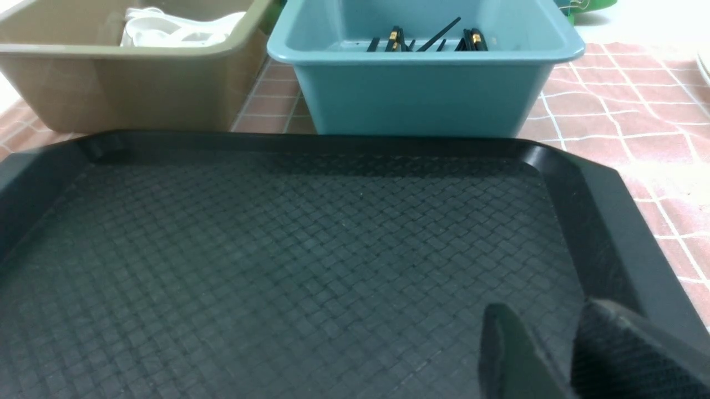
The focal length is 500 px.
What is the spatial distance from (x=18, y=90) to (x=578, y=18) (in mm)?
618

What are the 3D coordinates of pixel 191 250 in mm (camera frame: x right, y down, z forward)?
(-113, 27, 329)

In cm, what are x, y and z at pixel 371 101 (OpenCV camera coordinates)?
(0.6, -8.5, 39.3)

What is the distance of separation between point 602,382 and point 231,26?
1.966ft

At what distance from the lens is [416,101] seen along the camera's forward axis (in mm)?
390

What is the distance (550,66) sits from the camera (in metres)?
0.355

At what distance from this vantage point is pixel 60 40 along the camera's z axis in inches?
18.78

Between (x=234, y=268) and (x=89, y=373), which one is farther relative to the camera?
(x=234, y=268)

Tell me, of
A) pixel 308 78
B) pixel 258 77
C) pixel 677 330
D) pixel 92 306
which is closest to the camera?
pixel 677 330

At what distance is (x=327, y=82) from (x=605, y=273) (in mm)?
232

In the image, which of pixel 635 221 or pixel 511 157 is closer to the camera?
pixel 635 221

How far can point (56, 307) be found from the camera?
0.966ft

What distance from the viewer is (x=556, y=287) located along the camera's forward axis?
0.299m

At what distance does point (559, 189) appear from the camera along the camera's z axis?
36.2 centimetres

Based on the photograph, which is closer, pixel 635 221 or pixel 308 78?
pixel 635 221

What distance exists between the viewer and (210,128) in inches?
17.36

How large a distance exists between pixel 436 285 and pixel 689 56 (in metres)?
0.447

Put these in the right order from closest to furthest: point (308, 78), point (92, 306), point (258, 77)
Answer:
point (92, 306) → point (308, 78) → point (258, 77)

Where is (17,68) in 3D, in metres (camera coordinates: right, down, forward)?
(-0.271, -0.110, 0.393)

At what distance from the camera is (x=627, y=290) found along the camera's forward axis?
26.9 centimetres

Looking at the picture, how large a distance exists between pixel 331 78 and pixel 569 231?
0.658 ft

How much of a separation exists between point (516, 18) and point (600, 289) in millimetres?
326

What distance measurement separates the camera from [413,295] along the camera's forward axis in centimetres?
29.6
